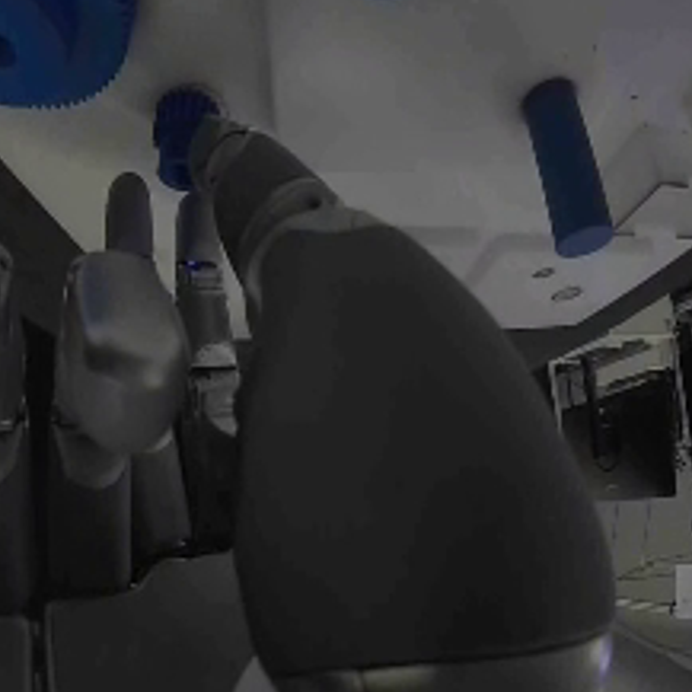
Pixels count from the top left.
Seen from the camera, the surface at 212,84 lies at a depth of 0.115 metres.
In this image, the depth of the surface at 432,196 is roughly 0.183 metres.
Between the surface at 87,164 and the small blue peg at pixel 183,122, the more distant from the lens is the surface at 87,164.
